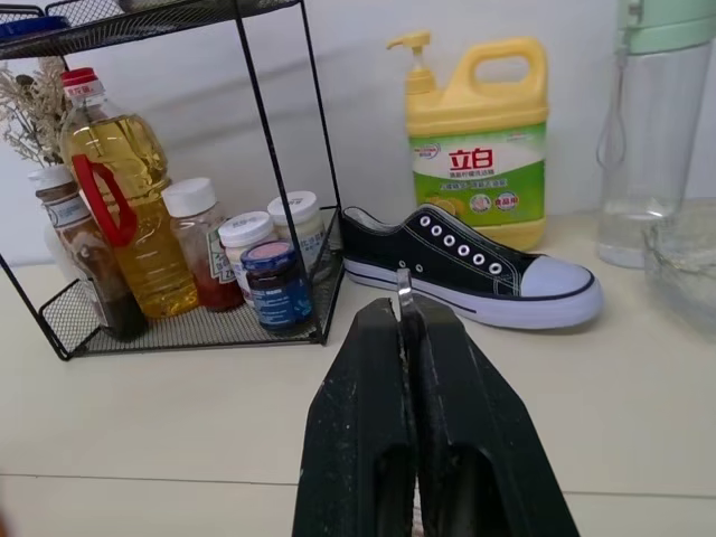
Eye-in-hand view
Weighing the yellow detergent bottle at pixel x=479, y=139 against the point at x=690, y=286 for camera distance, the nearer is the point at x=690, y=286.
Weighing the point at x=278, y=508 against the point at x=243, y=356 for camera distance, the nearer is the point at x=278, y=508.
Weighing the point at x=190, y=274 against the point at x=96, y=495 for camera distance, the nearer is the point at x=96, y=495.
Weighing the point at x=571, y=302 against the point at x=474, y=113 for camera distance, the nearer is the point at x=571, y=302.
